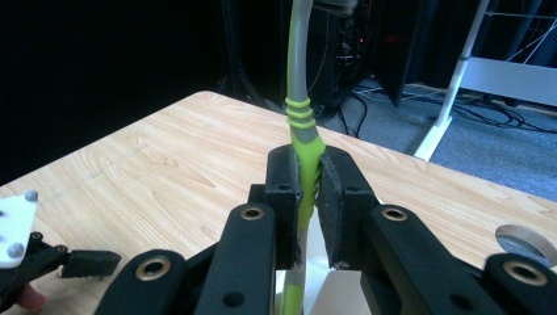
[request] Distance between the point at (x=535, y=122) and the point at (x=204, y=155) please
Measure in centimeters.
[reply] about 191.7 centimeters
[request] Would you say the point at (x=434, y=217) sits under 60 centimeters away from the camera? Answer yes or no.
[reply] yes
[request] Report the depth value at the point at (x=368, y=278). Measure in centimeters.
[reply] about 7.3 centimeters
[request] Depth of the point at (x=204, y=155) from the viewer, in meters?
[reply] about 0.413 meters
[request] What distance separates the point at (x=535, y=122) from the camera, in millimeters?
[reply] about 1561 millimeters
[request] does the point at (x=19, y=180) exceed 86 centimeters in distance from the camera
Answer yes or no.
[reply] no
